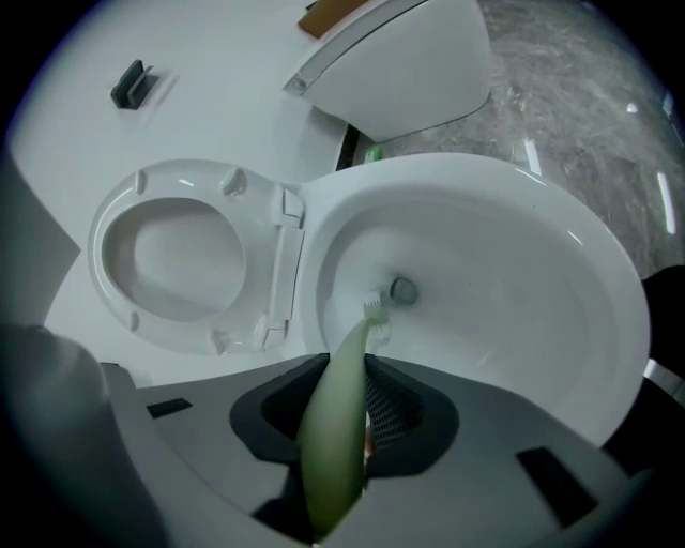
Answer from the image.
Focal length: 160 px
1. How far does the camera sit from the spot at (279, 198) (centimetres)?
25 cm from the camera.
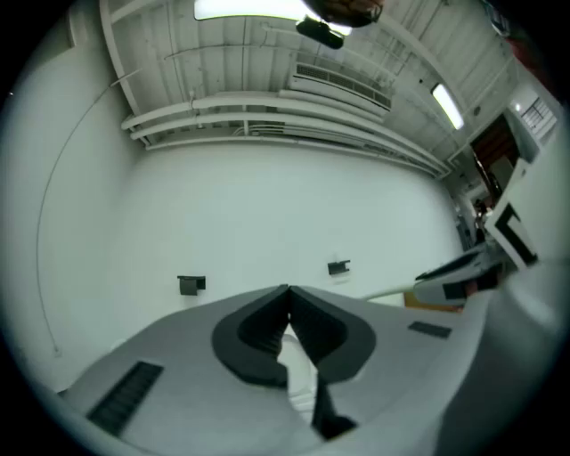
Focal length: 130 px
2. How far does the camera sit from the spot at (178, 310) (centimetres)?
73 cm from the camera.
